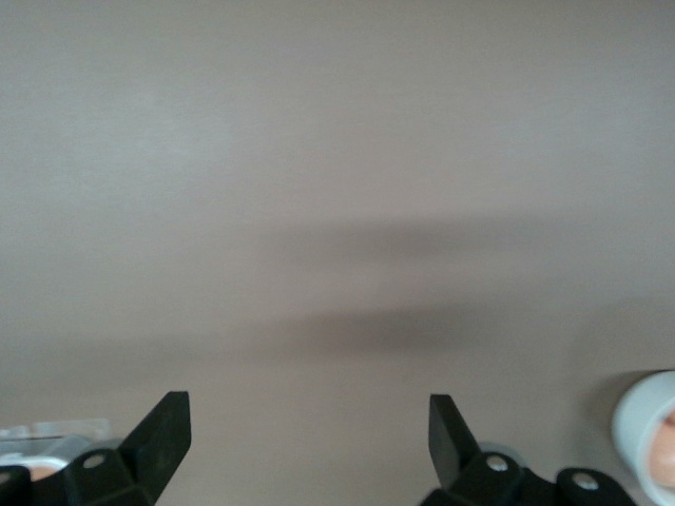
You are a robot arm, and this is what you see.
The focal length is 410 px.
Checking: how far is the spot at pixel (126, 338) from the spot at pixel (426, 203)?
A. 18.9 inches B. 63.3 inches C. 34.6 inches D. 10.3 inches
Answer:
D. 10.3 inches
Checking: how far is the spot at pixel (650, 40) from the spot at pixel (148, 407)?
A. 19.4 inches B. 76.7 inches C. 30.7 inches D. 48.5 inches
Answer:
A. 19.4 inches
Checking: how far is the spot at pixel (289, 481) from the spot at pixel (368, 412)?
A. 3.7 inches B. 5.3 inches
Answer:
A. 3.7 inches
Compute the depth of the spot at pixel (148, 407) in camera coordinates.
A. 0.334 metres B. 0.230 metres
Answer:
A. 0.334 metres
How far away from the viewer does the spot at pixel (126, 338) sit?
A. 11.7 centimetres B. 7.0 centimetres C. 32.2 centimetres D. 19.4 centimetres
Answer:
C. 32.2 centimetres
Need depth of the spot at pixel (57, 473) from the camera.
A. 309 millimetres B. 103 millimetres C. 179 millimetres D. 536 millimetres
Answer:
B. 103 millimetres
